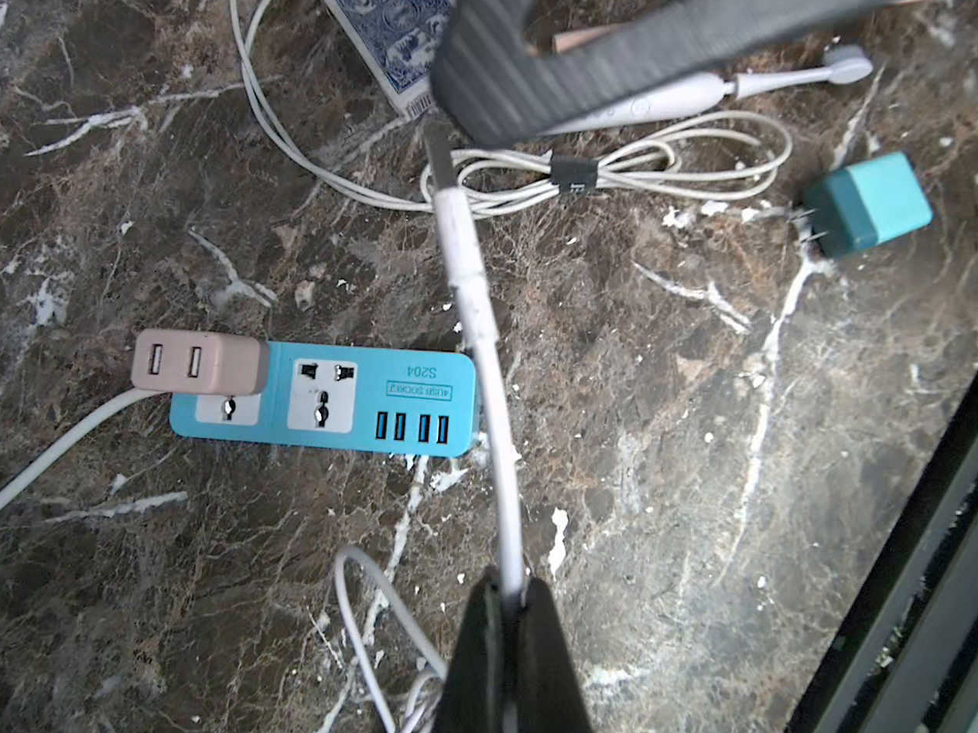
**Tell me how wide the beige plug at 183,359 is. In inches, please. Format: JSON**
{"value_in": 1.0}

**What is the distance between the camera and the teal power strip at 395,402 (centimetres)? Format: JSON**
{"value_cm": 26.4}

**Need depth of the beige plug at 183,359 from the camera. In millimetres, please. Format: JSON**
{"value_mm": 227}

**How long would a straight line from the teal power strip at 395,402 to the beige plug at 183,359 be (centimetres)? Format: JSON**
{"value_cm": 9.5}

